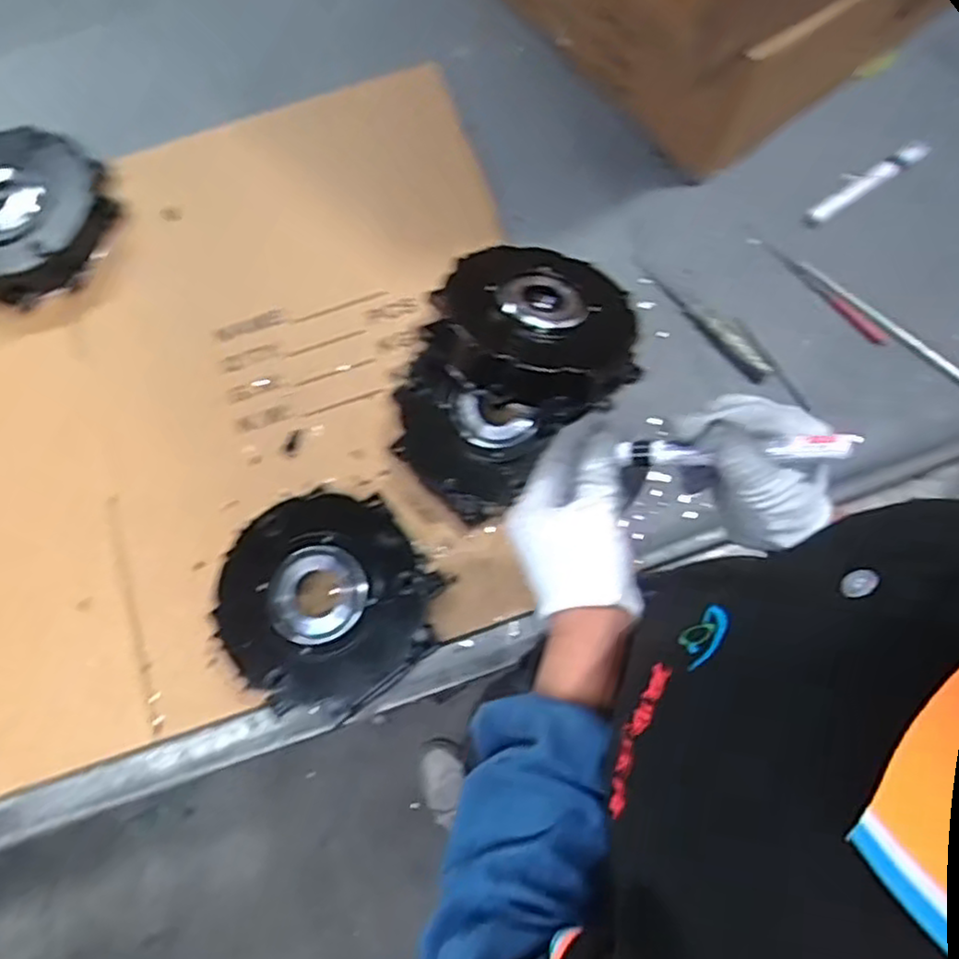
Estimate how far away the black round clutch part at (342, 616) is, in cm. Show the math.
Edge pixels: (216, 588), (441, 588)
Real span across the line of sight ≈ 18.7 cm
Span in pixels = 441 - 216 = 225 px
Focal length ≈ 730 px
Depth = focal length * real span / span in pixels = 730 * 18.7 / 225 = 60.7 cm
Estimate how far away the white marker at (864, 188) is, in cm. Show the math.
Edge pixels: (803, 222), (923, 142)
Real span across the line of sight ≈ 14.6 cm
Span in pixels = sqrt((923 - 803)^2 + (222 - 142)^2) = 144 px
Depth = focal length * real span / span in pixels = 730 * 14.6 / 144 = 74.0 cm
